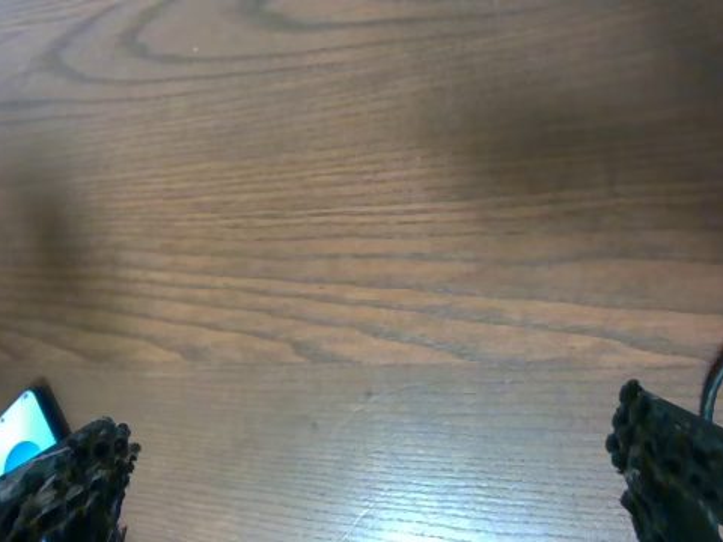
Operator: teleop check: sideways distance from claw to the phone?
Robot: Left: 22.8 centimetres.
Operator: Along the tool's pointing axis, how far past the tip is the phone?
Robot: ~19.0 centimetres.
